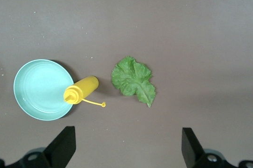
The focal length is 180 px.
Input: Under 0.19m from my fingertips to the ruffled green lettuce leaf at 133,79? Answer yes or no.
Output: no
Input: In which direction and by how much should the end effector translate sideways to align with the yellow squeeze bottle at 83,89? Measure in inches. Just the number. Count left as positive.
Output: 5.3
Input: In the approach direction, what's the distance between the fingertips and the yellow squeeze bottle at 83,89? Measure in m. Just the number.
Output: 0.289
